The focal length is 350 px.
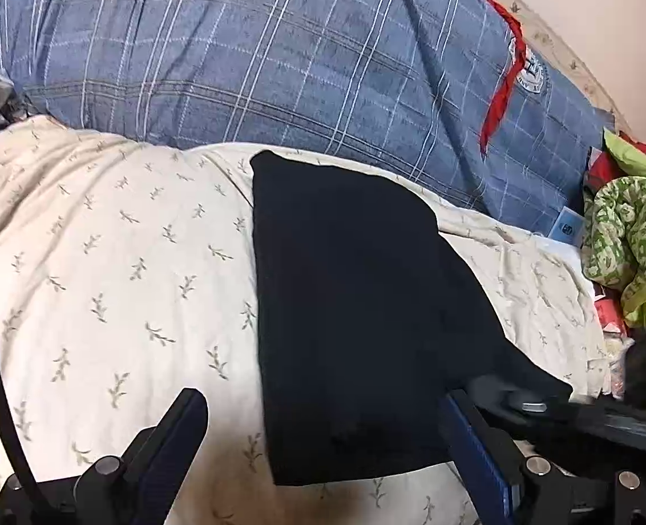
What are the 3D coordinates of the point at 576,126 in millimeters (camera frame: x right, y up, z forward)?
(643, 369, 687)

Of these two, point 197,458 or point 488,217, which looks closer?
point 197,458

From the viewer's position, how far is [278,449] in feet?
0.692

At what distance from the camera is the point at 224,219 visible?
0.370 metres

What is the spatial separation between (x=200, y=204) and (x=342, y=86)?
0.315 m

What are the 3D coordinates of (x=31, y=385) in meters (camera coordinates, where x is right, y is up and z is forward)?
(-0.201, -0.077, 0.169)

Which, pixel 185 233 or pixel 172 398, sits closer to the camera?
pixel 172 398

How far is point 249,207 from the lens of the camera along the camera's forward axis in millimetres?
403

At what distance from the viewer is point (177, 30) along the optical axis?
411mm

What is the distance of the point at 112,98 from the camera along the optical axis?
0.422m

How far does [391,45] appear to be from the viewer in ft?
1.677

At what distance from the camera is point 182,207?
36.0 cm

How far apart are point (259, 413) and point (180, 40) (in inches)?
19.98

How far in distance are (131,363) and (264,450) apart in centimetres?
11.3

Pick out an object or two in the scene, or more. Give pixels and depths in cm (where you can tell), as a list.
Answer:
- blue plaid duvet (245, 47): 45.6 cm
- folded black garment (365, 315)

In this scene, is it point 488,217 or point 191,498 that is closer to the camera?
point 191,498

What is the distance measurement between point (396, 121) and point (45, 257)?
545 millimetres

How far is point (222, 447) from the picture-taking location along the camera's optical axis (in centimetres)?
20.7
